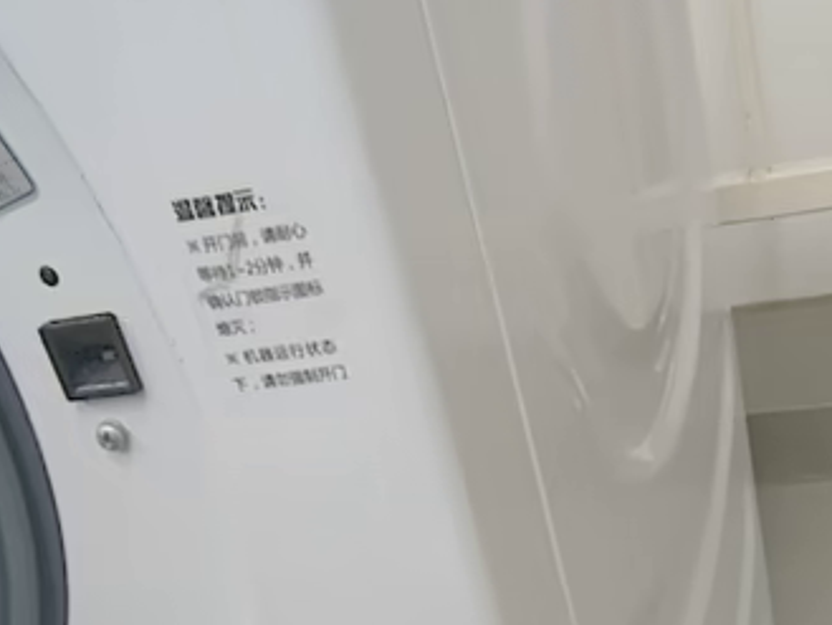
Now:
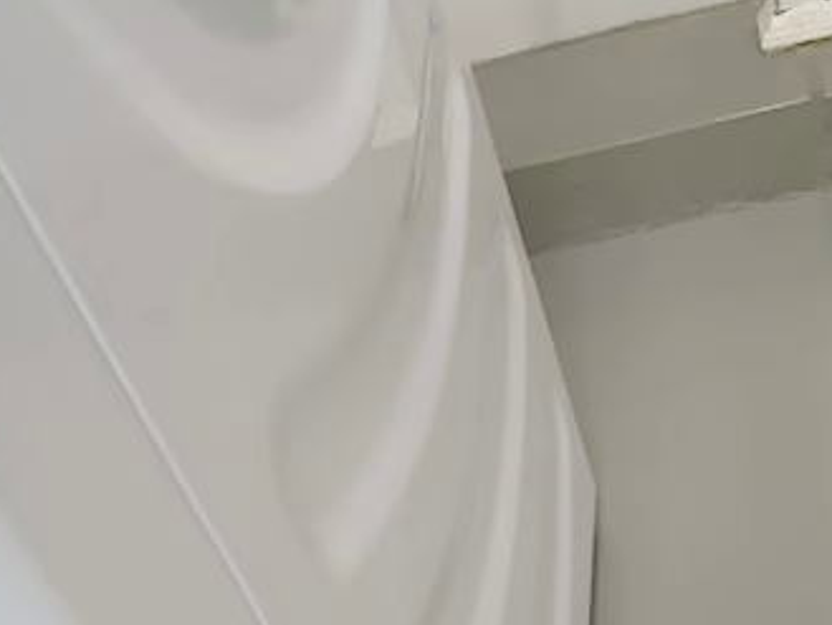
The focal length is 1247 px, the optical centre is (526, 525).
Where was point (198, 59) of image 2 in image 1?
[615, 397]
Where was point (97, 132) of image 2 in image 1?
[576, 457]
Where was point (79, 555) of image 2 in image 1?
out of view
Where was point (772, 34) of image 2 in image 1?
out of view
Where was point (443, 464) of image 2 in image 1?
out of view
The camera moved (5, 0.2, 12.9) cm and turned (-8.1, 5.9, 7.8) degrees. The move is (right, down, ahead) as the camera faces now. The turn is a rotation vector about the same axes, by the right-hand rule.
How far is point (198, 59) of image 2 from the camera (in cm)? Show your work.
In image 1: (615, 397)
Lens distortion: small
Without the rotation = (615, 397) rotated by (8.1, -5.9, -7.8) degrees = (456, 213)
Parallax in x = 456 - 198 = 258 px
Pixels from centre = 456 - 526 = -70 px
Depth = (focal length × move right - pixels from centre × move ahead) / parallax = (1247 × 5 - (-70) × 12.9) / 258 = (6235 - (-903)) / 258 = 7138 / 258 = 27.7 cm
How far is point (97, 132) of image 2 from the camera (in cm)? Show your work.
In image 1: (576, 457)
Lens distortion: small
Without the rotation = (576, 457) rotated by (8.1, -5.9, -7.8) degrees = (425, 280)
Parallax in x = 425 - 97 = 328 px
Pixels from centre = 425 - 526 = -101 px
Depth = (focal length × move right - pixels from centre × move ahead) / parallax = (1247 × 5 - (-101) × 12.9) / 328 = (6235 - (-1302.9)) / 328 = 7537.9 / 328 = 23.0 cm
